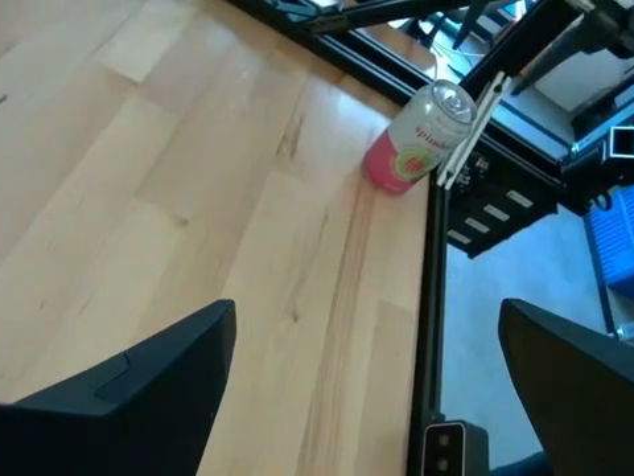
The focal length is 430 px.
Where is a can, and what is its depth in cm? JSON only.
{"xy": [420, 138], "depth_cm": 41.4}
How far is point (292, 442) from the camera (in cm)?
31.4
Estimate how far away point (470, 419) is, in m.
1.43
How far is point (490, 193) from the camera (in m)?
0.66
